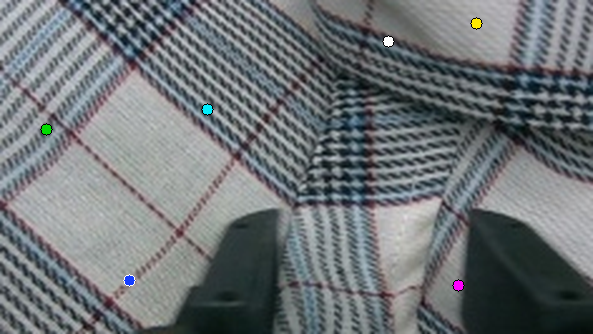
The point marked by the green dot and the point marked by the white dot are 81 mm apart.
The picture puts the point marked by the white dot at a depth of 99 mm.
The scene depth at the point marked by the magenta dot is 92 mm.
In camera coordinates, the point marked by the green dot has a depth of 129 mm.
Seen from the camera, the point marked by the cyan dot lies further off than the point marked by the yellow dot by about 37 mm.
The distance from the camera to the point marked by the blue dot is 110 mm.
